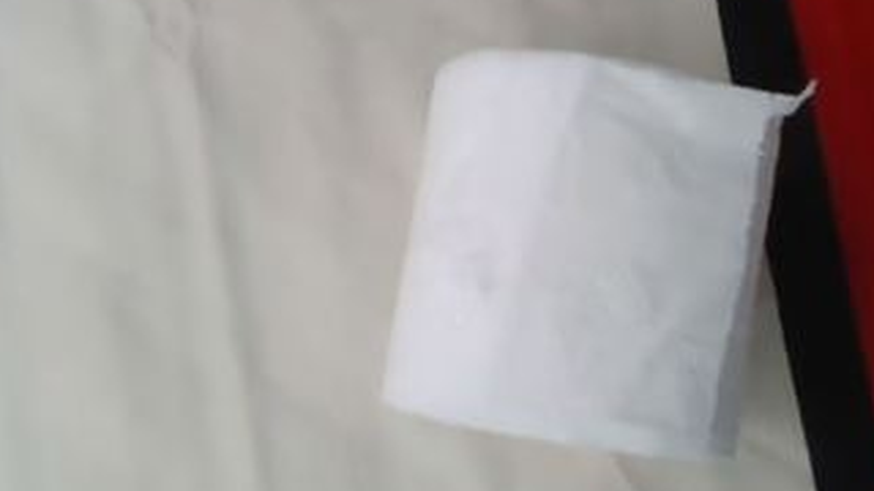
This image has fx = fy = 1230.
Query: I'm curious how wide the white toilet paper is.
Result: approximately 103 millimeters
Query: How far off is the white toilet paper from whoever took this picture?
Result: approximately 338 millimeters
